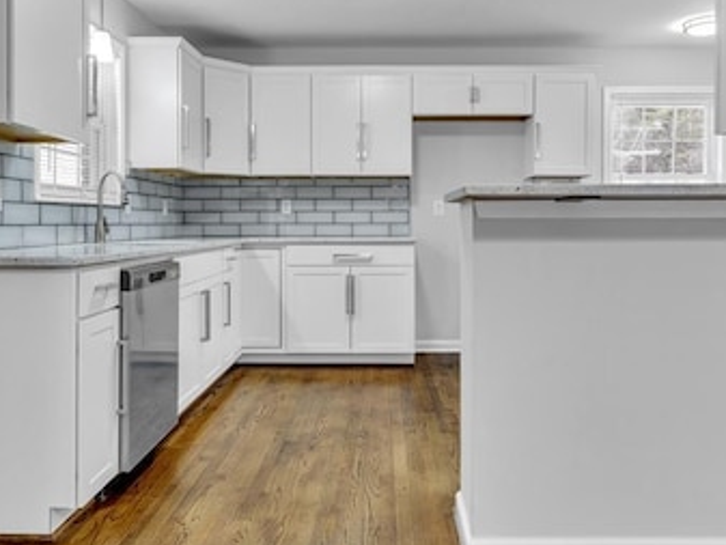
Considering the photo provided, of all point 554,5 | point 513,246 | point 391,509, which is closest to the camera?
point 513,246

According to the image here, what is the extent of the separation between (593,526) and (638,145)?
4114 mm

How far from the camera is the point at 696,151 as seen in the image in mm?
5598

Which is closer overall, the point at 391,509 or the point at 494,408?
the point at 494,408

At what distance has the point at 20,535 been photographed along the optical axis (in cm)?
236

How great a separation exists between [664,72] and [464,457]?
14.3ft

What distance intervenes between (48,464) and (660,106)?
494 cm

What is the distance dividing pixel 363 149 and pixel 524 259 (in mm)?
3200

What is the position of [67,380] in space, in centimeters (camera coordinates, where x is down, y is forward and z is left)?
(34, 240, 94)

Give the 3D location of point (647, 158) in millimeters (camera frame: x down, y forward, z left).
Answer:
(-889, 5603, -2205)

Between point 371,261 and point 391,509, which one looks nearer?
point 391,509

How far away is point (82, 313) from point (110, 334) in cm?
24

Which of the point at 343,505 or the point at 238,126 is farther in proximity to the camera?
the point at 238,126

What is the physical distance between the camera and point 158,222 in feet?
16.6

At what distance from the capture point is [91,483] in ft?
8.35

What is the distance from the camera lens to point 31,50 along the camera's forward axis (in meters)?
2.52

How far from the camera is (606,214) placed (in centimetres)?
209

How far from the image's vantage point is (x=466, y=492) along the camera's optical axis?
226 centimetres

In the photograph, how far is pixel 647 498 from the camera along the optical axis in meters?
2.15

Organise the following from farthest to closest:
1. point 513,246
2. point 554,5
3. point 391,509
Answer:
1. point 554,5
2. point 391,509
3. point 513,246

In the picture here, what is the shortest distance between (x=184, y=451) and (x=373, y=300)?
2.00 m

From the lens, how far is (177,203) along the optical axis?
5471mm

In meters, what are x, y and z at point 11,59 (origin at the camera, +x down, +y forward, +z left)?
(-0.70, 2.39, 1.15)
